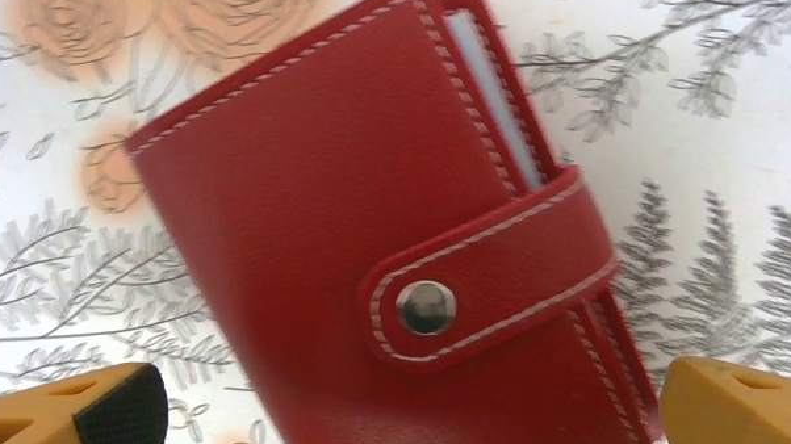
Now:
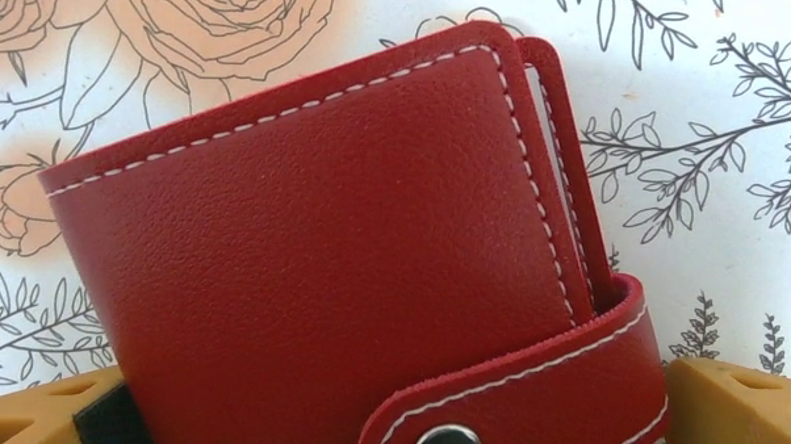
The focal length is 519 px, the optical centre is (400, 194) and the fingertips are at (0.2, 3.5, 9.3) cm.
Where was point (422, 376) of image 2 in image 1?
[399, 248]
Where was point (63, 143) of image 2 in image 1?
[136, 122]
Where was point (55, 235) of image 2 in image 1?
[138, 192]
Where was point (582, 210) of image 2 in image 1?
[527, 117]
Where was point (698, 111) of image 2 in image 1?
[616, 25]
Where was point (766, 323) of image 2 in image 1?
[706, 199]
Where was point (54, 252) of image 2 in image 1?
[139, 207]
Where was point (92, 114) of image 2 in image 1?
[153, 98]
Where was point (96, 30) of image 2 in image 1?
[153, 35]
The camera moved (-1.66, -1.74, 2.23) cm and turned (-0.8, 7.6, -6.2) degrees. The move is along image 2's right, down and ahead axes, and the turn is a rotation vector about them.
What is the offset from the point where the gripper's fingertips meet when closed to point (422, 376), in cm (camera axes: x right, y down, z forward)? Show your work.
In image 1: (399, 248)
Lens distortion: small
Without the rotation = (399, 248) rotated by (0.8, -7.6, 6.2) degrees = (324, 237)
Disparity in y = 237 − 376 = -139 px
Pixels from centre = 237 − 194 = 43 px
Depth = (focal length × move down − pixels from centre × move ahead) ÷ disparity = (519 × (-1.74) − 43 × 2.23) ÷ (-139) = (-903.06 − 95.89) ÷ (-139) = -998.95 ÷ (-139) = 7.2 cm
Right of the camera = (x − centre x) × depth ÷ focal length = (422 − 400) × 7.2 ÷ 519 = 0.3 cm
Down from the camera = (y − centre y) × depth ÷ focal length = (376 − 194) × 7.2 ÷ 519 = 2.5 cm
Offset = (right, down, depth) − fingertips = (0.3, 2.5, 7.2) − (0.2, 3.5, 9.3) = (0.1, -1.0, -2.1) cm
If I closed now, would that point be between the fingertips? maybe
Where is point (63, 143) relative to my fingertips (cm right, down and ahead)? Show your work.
In image 1: (136, 122)
Lens distortion: small
Without the rotation = (136, 122) rotated by (0.8, -7.6, 6.2) degrees = (53, 74)
Disparity in y = 74 − 143 = -69 px
Pixels from centre = 74 − 194 = -120 px
Depth = (focal length × move down − pixels from centre × move ahead) ÷ disparity = (519 × (-1.74) − (-120) × 2.23) ÷ (-69) = (-903.06 − (-267.6)) ÷ (-69) = -635.46 ÷ (-69) = 9.2 cm
Right of the camera = (x − centre x) × depth ÷ focal length = (63 − 400) × 9.2 ÷ 519 = -6.0 cm
Down from the camera = (y − centre y) × depth ÷ focal length = (143 − 194) × 9.2 ÷ 519 = -0.9 cm
Offset = (right, down, depth) − fingertips = (-6.0, -0.9, 9.2) − (0.2, 3.5, 9.3) = (-6.2, -4.4, -0.1) cm
If I closed now, would that point be between the fingertips? no
